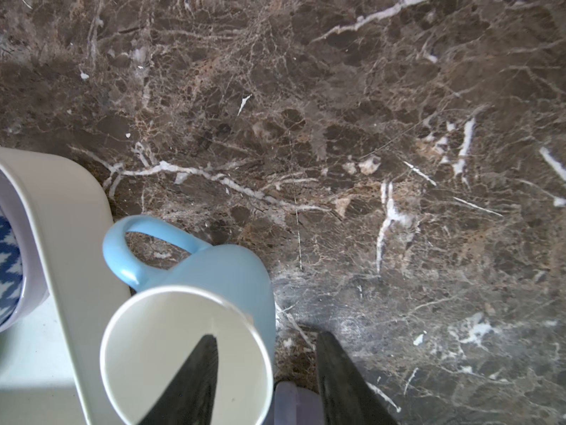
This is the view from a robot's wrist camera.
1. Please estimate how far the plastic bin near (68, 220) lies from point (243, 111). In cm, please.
14.1 centimetres.
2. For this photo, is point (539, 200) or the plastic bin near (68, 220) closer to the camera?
The plastic bin near (68, 220).
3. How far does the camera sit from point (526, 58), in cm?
18.1 centimetres.
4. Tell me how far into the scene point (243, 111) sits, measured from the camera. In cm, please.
18.9 centimetres.
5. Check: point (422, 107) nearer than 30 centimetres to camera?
Yes.
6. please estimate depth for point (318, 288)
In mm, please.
210 millimetres.
